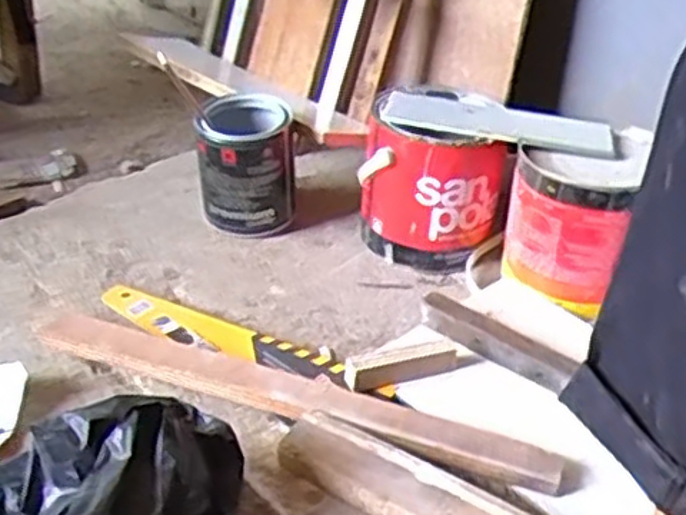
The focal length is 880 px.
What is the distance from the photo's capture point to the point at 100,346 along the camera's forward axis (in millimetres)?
787

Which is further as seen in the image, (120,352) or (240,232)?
(240,232)

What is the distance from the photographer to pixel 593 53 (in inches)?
41.64

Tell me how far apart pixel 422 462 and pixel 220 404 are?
0.596 feet

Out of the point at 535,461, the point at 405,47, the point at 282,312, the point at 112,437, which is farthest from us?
the point at 405,47

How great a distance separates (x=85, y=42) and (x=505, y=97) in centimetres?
86.7

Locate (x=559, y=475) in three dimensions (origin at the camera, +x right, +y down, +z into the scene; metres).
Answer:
(0.169, 0.171, 0.690)

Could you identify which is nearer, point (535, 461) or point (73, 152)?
point (535, 461)

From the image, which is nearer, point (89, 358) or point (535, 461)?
point (535, 461)

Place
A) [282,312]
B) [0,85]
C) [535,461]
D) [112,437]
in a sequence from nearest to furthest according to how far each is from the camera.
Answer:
[112,437] → [535,461] → [282,312] → [0,85]

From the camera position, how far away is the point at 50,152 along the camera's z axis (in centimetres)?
116.9

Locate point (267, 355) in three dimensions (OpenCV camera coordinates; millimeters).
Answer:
(-69, 90, 803)

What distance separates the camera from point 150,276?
0.904 m

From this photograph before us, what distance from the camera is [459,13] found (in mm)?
1103

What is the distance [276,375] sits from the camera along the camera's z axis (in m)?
0.766

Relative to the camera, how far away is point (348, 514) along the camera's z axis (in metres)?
0.663

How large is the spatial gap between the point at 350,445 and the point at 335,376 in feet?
0.310

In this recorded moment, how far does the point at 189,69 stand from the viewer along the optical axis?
111.4 cm

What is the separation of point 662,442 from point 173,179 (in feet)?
2.381

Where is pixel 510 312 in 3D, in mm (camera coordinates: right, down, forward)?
(170, 56, 894)

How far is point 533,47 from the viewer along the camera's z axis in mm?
1071

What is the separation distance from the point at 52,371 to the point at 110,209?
0.266 m

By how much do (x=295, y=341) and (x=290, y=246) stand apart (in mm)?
178
